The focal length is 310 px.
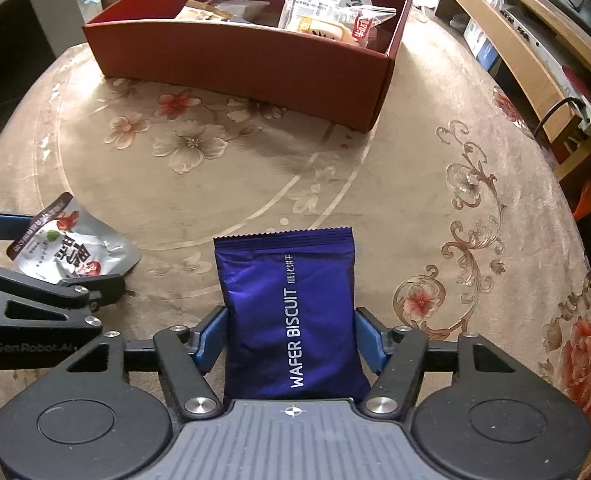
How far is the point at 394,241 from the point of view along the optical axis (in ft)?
0.577

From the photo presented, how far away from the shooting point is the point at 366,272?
168 mm

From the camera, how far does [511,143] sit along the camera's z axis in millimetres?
215

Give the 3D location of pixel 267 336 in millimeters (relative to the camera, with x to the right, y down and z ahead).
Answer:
(-12, 41, 126)

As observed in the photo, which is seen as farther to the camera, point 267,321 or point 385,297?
point 385,297

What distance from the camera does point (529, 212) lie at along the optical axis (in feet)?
0.616

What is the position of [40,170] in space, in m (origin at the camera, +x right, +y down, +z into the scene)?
(-0.220, -0.061, 0.191)

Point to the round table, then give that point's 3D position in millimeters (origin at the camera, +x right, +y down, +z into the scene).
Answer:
(479, 213), at (127, -18, 185)

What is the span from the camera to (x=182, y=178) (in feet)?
0.619

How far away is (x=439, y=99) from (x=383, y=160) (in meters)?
0.102

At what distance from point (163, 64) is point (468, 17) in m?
0.832

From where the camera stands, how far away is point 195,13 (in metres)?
0.222

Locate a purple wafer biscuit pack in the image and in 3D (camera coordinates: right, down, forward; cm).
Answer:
(289,279), at (-0.3, 1.8, 13.5)

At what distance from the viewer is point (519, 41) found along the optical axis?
27.9 centimetres

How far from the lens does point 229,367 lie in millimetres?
123

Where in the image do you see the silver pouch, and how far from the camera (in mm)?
(71, 250), 148 mm

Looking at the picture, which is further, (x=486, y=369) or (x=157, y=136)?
(x=157, y=136)

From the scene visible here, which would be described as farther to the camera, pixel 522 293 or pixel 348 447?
pixel 522 293

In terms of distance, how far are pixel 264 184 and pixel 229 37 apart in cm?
10.4

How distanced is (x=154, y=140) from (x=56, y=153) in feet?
0.339

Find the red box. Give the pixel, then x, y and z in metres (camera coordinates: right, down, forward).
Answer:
(231, 62), at (-0.045, -0.126, 0.187)
